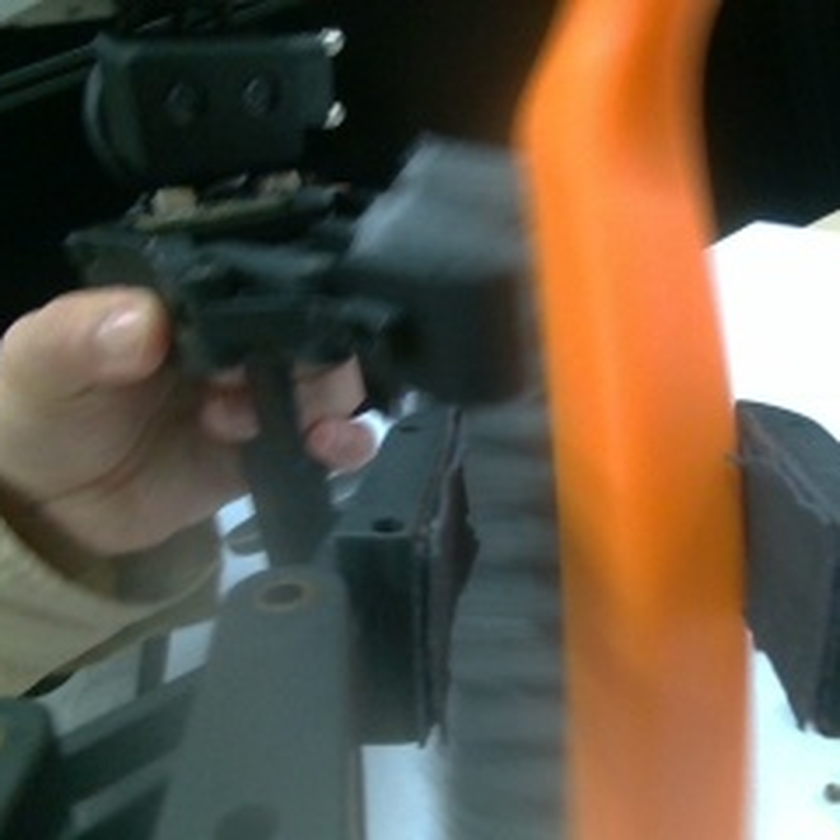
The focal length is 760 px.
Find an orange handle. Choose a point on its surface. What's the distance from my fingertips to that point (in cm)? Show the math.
Where the fingertips would meet: pixel (590, 476), depth ≈ 11.2 cm
Orange handle: pixel (631, 351), depth ≈ 7.8 cm
Ahead = object depth - fingertip depth = 7.8 - 11.2 = -3.4 cm
Right of the fingertips ≈ 0.2 cm
Down from the fingertips ≈ -1.5 cm
Distance = √(ahead² + right² + down²) = √((-3.4)² + 0.2² + (-1.5)²) = 3.7 cm
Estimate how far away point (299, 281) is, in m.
0.143
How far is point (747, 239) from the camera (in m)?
0.593
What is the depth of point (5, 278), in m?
1.027
